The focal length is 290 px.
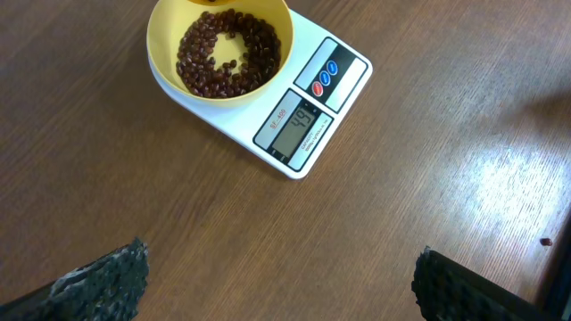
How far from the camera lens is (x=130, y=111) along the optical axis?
12.08 inches

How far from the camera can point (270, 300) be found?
270 millimetres

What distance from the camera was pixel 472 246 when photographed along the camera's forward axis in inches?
11.29

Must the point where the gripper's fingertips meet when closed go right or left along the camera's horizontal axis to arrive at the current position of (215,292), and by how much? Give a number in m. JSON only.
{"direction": "left", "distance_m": 0.065}

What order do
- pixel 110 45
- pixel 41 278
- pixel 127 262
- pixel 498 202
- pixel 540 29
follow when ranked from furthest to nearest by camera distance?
pixel 540 29
pixel 110 45
pixel 498 202
pixel 41 278
pixel 127 262

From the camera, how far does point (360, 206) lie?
29.2cm

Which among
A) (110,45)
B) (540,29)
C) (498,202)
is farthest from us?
(540,29)

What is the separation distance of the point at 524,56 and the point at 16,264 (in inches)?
22.84

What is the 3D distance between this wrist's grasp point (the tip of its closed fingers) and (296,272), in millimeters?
195

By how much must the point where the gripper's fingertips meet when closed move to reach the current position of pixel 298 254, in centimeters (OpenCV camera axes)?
(1.3, 5.6, 18.5)

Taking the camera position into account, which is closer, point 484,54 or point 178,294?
point 178,294

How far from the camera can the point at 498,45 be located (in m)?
0.338

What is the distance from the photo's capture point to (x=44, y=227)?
0.278 meters

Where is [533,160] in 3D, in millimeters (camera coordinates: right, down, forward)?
(266, -1, 309)

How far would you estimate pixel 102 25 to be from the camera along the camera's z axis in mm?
328

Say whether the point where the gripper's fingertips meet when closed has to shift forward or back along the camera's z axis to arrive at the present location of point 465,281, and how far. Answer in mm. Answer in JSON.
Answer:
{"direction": "back", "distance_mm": 21}

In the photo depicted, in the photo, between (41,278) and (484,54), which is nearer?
(41,278)

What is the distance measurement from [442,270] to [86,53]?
15.32 inches

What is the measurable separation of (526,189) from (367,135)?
0.579 ft

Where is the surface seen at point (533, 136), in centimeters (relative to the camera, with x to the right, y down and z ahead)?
(27.0, -2.7, 31.4)

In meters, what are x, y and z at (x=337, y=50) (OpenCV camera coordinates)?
(0.054, -0.118, 0.306)

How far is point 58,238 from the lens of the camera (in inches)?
10.89

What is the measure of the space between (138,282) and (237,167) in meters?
0.209

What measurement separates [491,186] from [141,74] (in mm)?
394

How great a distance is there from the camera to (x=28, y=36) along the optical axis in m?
0.323

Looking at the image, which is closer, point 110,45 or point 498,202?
point 498,202

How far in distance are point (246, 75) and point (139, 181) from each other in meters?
0.151
